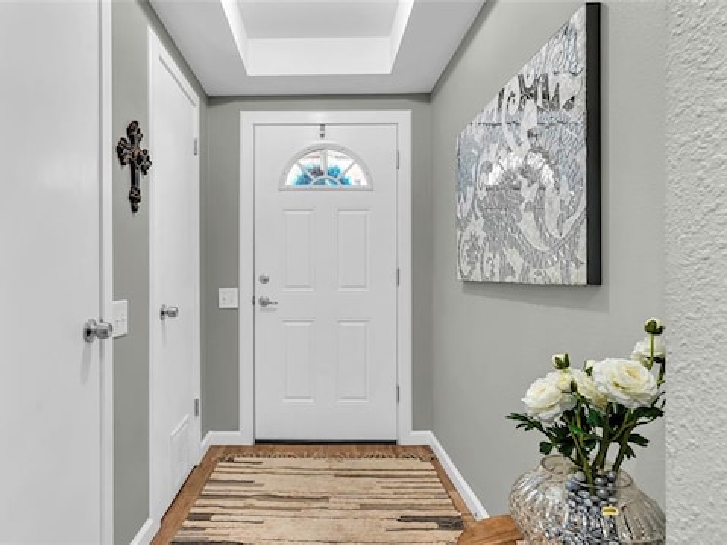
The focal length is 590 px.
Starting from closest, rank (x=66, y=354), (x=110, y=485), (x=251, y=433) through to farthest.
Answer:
(x=66, y=354) < (x=110, y=485) < (x=251, y=433)

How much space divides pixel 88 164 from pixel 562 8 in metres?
1.43

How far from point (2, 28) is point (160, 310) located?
1473 millimetres

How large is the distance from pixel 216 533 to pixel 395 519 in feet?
2.54

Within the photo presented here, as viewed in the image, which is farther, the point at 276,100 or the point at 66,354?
the point at 276,100

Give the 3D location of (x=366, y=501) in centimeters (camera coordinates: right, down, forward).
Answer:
(1, 108, 279)

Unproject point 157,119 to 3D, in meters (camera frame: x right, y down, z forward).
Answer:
(-0.88, -0.65, 2.46)

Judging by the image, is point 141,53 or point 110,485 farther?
point 141,53

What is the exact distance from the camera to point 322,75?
10.9 feet

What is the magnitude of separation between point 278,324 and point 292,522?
1.36 metres

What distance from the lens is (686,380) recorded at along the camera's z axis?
61cm

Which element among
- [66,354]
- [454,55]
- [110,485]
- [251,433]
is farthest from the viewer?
[251,433]

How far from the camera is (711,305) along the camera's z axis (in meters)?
0.58

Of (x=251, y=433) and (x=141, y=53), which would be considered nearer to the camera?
(x=141, y=53)

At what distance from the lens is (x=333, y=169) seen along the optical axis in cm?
368

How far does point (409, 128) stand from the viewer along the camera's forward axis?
12.0 feet

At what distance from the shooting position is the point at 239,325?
360 centimetres

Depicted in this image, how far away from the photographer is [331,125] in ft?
12.0

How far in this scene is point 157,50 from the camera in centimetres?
242

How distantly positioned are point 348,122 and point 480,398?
6.32ft

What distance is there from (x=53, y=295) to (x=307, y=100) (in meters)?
2.50

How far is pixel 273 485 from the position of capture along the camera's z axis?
116 inches

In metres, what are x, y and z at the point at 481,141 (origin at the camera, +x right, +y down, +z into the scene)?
(0.46, -0.51, 2.37)
